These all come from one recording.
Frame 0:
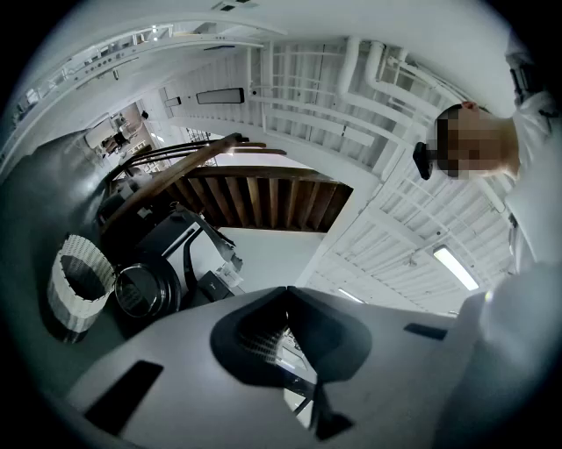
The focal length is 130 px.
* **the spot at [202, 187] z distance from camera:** 1.75 metres.
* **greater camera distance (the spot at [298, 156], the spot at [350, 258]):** The spot at [350, 258].
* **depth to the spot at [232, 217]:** 2.39 metres.
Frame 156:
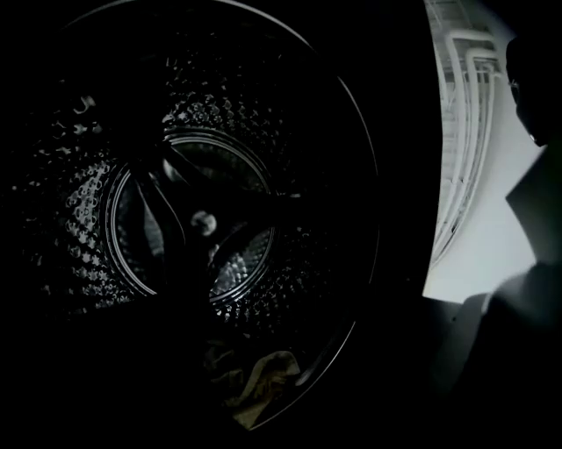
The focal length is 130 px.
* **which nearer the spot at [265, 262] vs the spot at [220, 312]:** The spot at [220, 312].
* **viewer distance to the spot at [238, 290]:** 0.42 metres.
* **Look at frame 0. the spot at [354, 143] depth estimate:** 1.25 metres.
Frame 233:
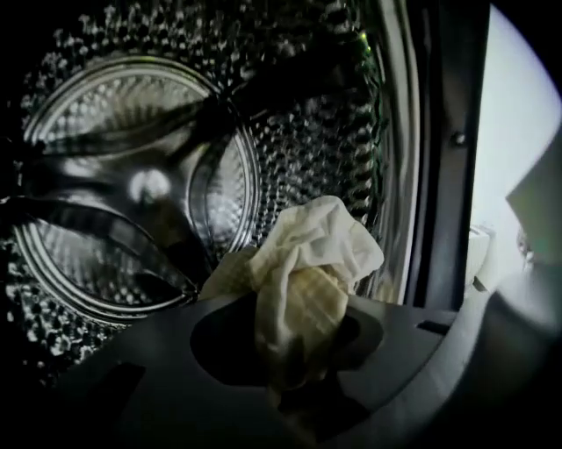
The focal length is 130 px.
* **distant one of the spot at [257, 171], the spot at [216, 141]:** The spot at [257, 171].
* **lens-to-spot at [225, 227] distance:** 0.35 metres.
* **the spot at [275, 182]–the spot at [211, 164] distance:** 0.17 metres.
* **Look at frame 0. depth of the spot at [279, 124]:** 1.61 metres.
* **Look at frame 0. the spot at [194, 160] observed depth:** 1.47 metres.
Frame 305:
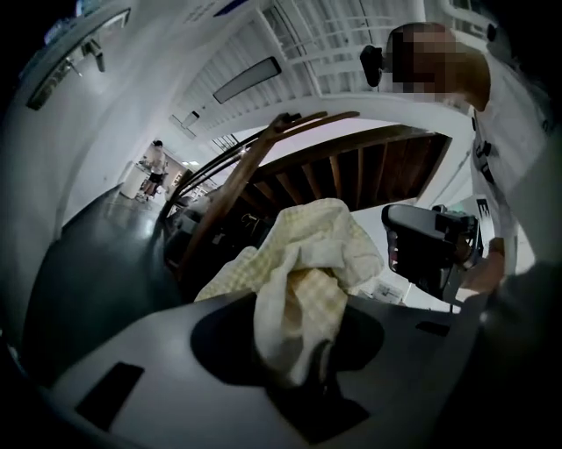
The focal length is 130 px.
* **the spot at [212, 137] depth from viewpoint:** 2.86 metres.
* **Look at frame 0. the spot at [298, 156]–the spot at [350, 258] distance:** 2.49 metres.
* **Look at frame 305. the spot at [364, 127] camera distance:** 1.27 metres.
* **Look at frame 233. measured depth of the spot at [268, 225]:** 0.35 metres.
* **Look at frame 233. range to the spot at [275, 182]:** 0.34 metres.
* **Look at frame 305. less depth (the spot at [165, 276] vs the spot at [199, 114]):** The spot at [165, 276].
